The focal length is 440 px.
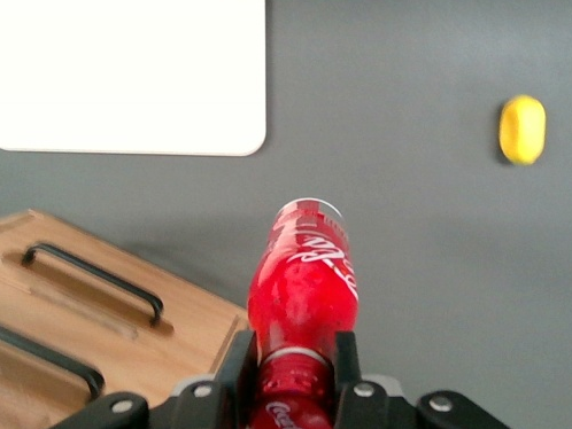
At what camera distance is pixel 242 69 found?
56.5cm

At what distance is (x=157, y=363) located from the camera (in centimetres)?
47.2

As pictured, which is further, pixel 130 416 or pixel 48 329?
pixel 48 329

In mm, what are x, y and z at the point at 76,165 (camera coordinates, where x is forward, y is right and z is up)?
(622, -286, 67)

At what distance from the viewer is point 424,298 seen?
62.4cm

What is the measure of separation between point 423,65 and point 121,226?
46.3cm

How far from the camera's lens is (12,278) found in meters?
0.492

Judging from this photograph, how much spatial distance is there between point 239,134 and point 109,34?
20.6 centimetres

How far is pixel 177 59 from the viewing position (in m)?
0.571

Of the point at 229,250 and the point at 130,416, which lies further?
the point at 229,250

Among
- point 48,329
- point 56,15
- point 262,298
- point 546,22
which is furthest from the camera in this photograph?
point 56,15

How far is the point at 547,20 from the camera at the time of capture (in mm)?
515

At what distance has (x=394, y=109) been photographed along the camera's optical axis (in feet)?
1.842

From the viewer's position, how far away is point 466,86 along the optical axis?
545 mm

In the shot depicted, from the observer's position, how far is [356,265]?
0.621 m

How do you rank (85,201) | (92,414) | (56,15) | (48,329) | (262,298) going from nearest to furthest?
(92,414)
(262,298)
(48,329)
(56,15)
(85,201)

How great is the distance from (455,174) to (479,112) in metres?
0.085

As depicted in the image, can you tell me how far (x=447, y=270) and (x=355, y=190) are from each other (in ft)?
0.569

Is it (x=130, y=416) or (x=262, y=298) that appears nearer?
(x=130, y=416)

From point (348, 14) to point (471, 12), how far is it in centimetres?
15.1

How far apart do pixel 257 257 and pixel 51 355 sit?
11.67 inches

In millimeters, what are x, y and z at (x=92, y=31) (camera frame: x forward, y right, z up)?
(573, -246, 234)

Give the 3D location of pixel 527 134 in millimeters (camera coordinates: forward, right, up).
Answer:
(510, 292, 96)
